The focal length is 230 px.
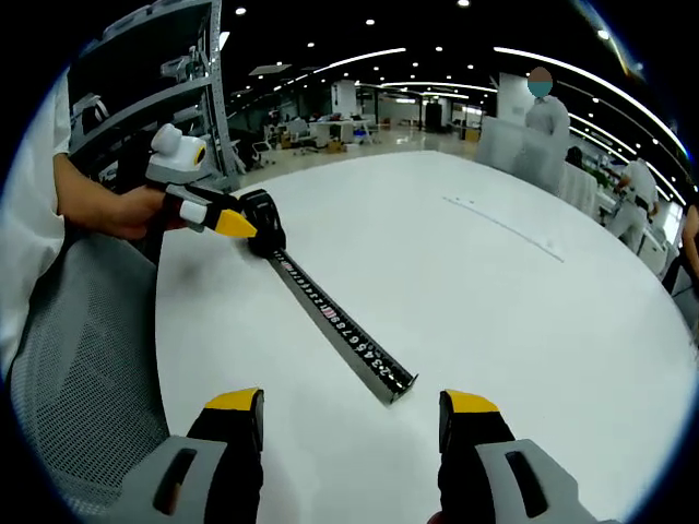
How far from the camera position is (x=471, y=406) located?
0.08m

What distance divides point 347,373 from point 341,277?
11.6 centimetres

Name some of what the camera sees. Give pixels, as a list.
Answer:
- grey mesh chair [76, 359]

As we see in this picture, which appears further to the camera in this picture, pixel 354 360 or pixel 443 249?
pixel 443 249

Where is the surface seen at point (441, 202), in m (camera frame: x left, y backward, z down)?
(-0.171, -0.408, -0.143)

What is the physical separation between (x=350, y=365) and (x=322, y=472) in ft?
0.30

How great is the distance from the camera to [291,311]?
227mm

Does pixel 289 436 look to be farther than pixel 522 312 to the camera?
No

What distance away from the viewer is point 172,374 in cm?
16.4

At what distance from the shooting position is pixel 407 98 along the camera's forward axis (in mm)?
4640

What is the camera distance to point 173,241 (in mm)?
394

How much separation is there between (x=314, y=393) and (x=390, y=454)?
0.08 metres

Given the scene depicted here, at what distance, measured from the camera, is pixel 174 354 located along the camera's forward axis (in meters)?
0.18

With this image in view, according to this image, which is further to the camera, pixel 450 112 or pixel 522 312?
pixel 450 112

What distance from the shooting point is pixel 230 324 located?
0.699 feet

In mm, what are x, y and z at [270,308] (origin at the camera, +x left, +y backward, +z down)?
(86, -230, 33)

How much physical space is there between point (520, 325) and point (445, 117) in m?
6.41

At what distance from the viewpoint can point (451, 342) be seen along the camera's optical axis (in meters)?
0.19
